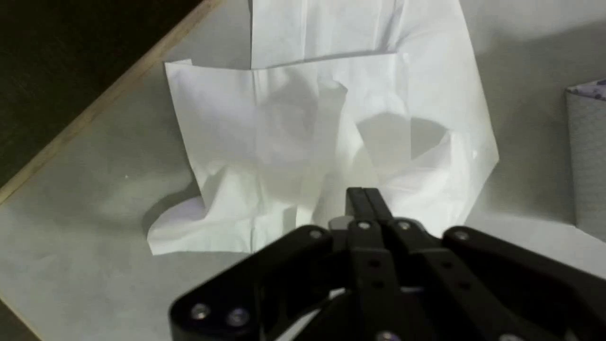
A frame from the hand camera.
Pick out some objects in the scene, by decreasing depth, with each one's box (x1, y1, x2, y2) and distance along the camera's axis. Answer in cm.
- white tissue paper: [148, 54, 410, 254], 27.1 cm
- white tissue paper: [251, 0, 499, 236], 23.6 cm

